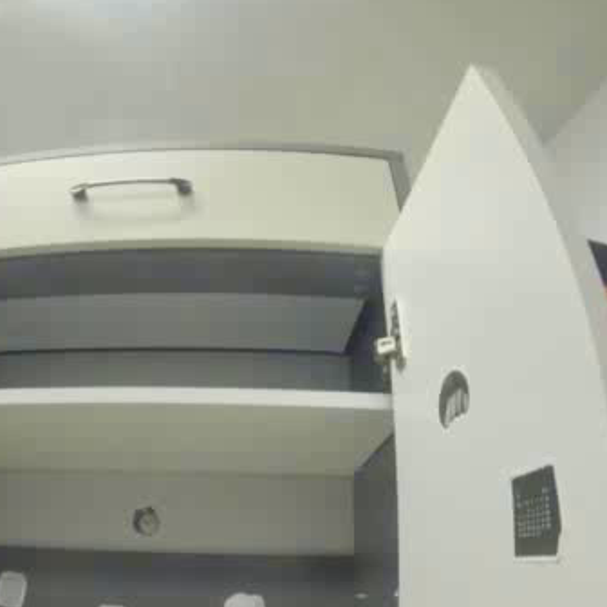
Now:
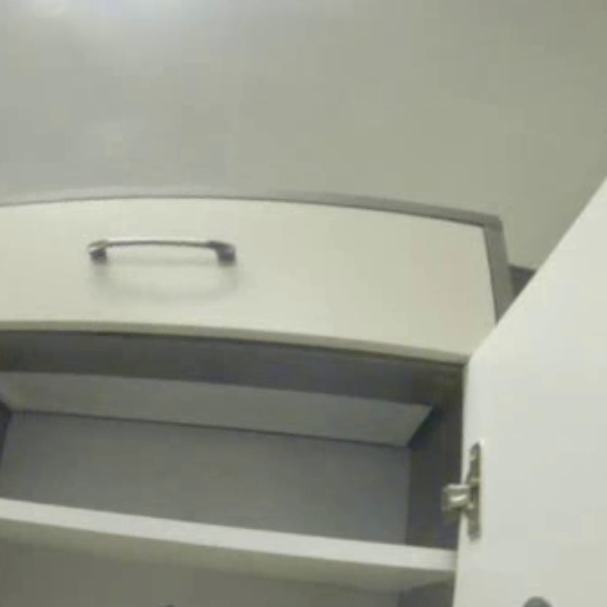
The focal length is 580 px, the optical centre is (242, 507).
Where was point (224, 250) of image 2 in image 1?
[183, 184]
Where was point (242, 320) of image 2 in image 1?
[201, 233]
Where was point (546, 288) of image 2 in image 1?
[422, 193]
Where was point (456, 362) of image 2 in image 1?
[373, 253]
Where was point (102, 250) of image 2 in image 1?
[82, 191]
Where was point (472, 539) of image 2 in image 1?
[404, 383]
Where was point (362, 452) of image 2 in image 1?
[306, 359]
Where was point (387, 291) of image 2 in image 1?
[315, 208]
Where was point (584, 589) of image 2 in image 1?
[484, 361]
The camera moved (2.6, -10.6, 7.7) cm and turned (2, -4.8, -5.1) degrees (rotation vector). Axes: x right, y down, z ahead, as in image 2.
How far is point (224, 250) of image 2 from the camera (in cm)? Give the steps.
In image 1: (183, 184)
Lens distortion: too large to triangulate
Depth ≈ 39.7 cm
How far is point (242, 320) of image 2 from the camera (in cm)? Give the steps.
In image 1: (201, 233)
Lens distortion: too large to triangulate
Depth ≈ 39.2 cm
